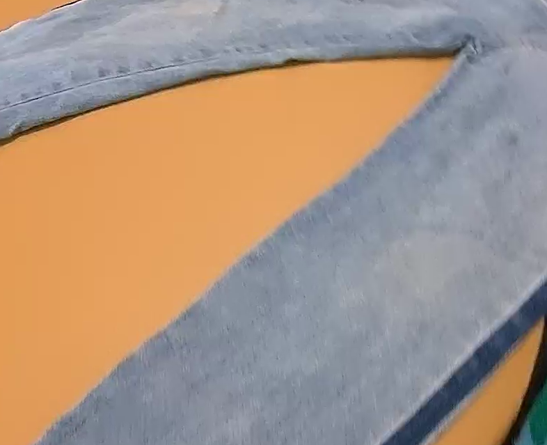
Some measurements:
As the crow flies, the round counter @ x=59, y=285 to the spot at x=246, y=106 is 16.9 cm.
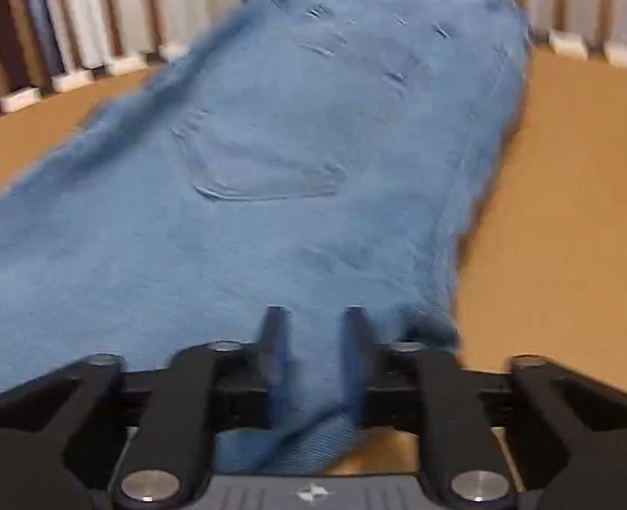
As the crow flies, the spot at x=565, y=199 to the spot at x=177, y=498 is 26.9 cm.
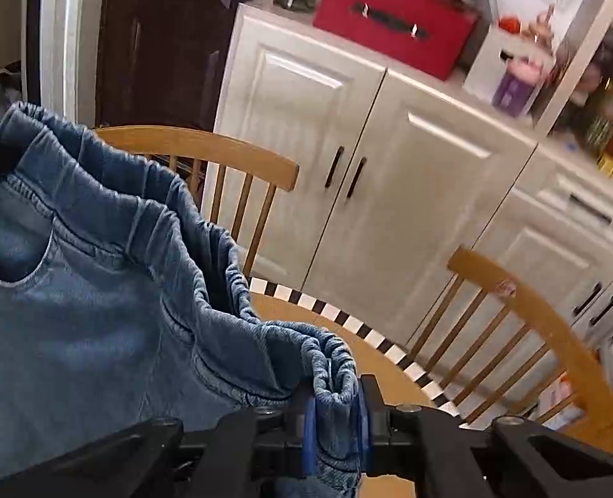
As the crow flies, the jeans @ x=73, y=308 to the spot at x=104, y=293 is 1.8 cm.
